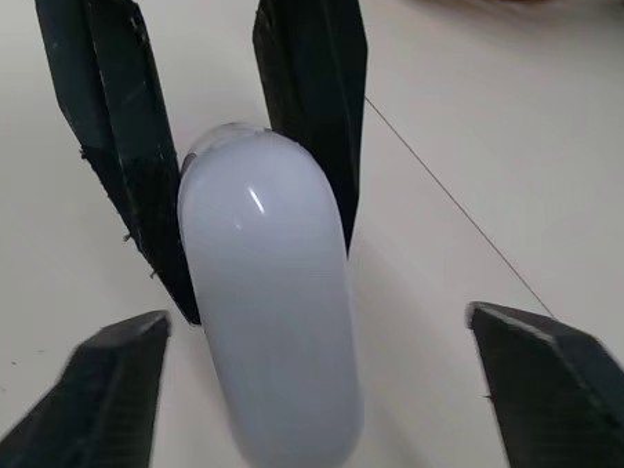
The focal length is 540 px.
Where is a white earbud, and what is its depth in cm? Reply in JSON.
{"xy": [262, 234], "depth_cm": 7.6}
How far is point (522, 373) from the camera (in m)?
0.082
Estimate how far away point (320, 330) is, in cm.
8.3
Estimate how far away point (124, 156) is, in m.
0.090
